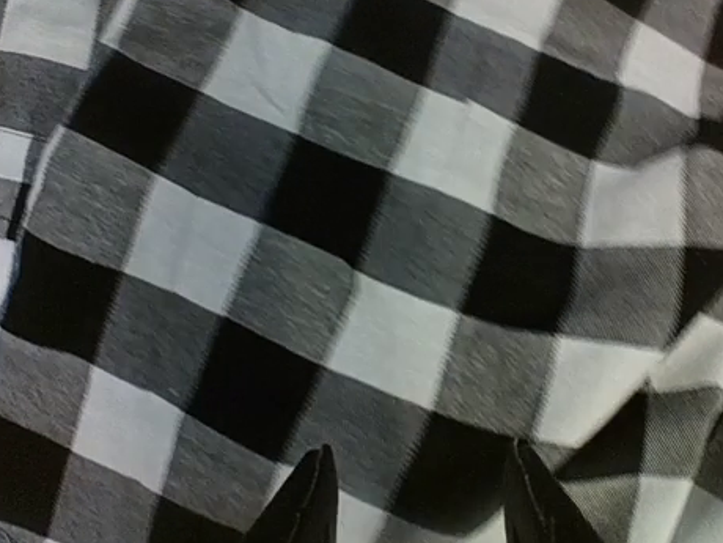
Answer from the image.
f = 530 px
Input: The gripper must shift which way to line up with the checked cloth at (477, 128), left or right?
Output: right
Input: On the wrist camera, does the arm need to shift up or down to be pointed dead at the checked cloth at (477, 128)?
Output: up
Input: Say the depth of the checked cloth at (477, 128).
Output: 8in
